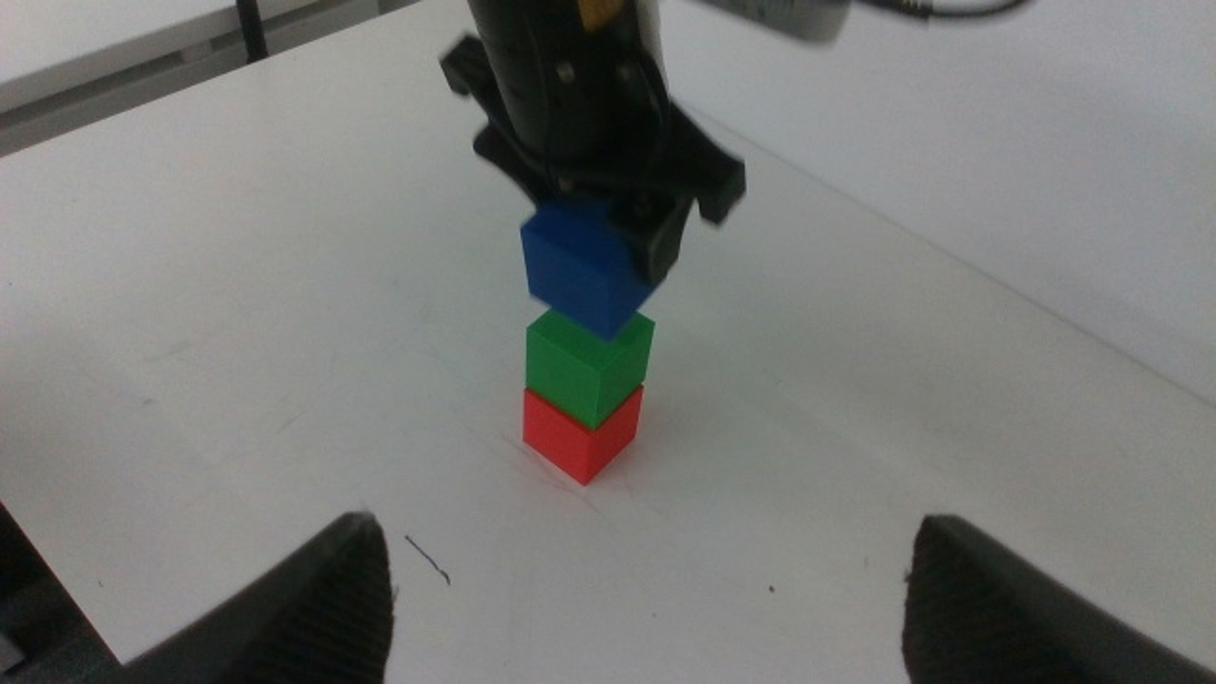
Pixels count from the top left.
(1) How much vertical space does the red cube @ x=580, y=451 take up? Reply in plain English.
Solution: It stands 0.044 m high.
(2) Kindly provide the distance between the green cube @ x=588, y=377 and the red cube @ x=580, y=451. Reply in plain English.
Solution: About 0.061 m.
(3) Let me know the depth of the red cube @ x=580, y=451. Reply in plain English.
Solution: About 0.489 m from the camera.
